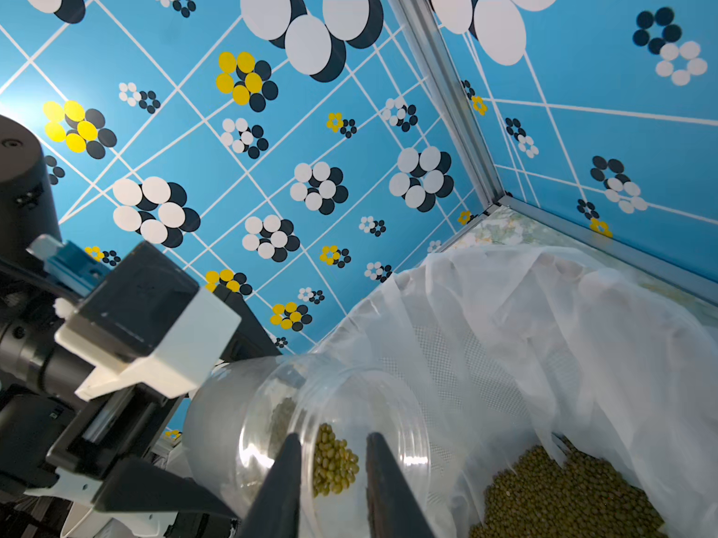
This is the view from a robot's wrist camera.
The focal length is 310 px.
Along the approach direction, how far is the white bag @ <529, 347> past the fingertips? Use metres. approx. 0.135 metres
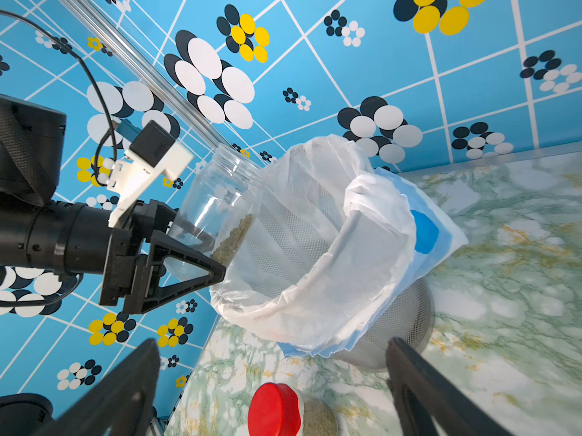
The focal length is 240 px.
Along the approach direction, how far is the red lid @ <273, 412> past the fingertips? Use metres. approx. 0.107 metres
